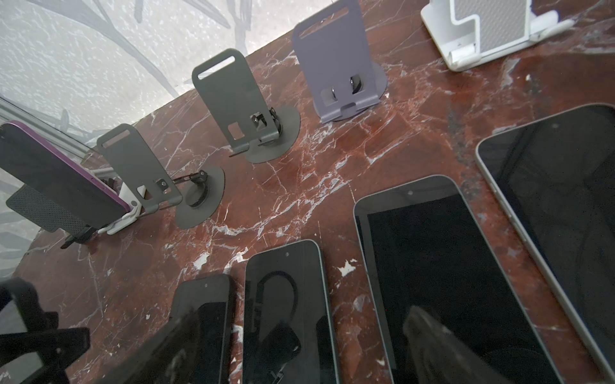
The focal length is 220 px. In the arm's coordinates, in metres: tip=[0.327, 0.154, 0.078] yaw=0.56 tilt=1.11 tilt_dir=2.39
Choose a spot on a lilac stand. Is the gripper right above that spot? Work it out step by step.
Lilac stand: at (332, 66)
Going straight down, the gripper lands at: (344, 326)
Offset right in the picture ≈ 0.030 m, ignoring height (the point only appears left of the landing spot because of the viewpoint)
Offset up in the picture ≈ 0.185 m
Picture right, in the arm's axes = (cos(yaw), sin(yaw)) = (cos(0.56), sin(0.56)) = (0.847, 0.531)
Picture up, in the arm's axes = (-sin(yaw), cos(yaw)) = (-0.531, 0.847)
Move = offset right × picture right + offset up × picture up = 0.030 × (0.847, 0.531) + 0.185 × (-0.531, 0.847) = (-0.073, 0.173) m
New position = tip + move = (0.327, 0.154) + (-0.073, 0.173) = (0.254, 0.327) m
Distance to move = √((-0.073)² + 0.173²) = 0.188 m
Lined up (within 0.02 m)? 0.188 ≥ 0.02, so no
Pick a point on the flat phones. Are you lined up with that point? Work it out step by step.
Flat phones: at (282, 299)
Going straight down, the gripper lands at: (344, 326)
Offset right in the picture ≈ -0.043 m
Offset up in the picture ≈ 0.019 m
Picture right, in the arm's axes = (cos(yaw), sin(yaw)) = (cos(0.56), sin(0.56)) = (0.847, 0.531)
Picture up, in the arm's axes = (-sin(yaw), cos(yaw)) = (-0.531, 0.847)
Move = offset right × picture right + offset up × picture up = -0.043 × (0.847, 0.531) + 0.019 × (-0.531, 0.847) = (-0.047, -0.007) m
New position = tip + move = (0.327, 0.154) + (-0.047, -0.007) = (0.280, 0.147) m
Distance to move = √((-0.047)² + (-0.007)²) = 0.048 m
Lined up (within 0.02 m)? 0.048 ≥ 0.02, so no
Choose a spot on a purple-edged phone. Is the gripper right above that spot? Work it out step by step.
Purple-edged phone: at (60, 176)
Going straight down, the gripper lands at: (344, 326)
Offset right in the picture ≈ -0.318 m
Offset up in the picture ≈ 0.161 m
Picture right, in the arm's axes = (cos(yaw), sin(yaw)) = (cos(0.56), sin(0.56)) = (0.847, 0.531)
Picture up, in the arm's axes = (-sin(yaw), cos(yaw)) = (-0.531, 0.847)
Move = offset right × picture right + offset up × picture up = -0.318 × (0.847, 0.531) + 0.161 × (-0.531, 0.847) = (-0.355, -0.032) m
New position = tip + move = (0.327, 0.154) + (-0.355, -0.032) = (-0.028, 0.122) m
Distance to move = √((-0.355)² + (-0.032)²) = 0.356 m
Lined up (within 0.02 m)? 0.356 ≥ 0.02, so no
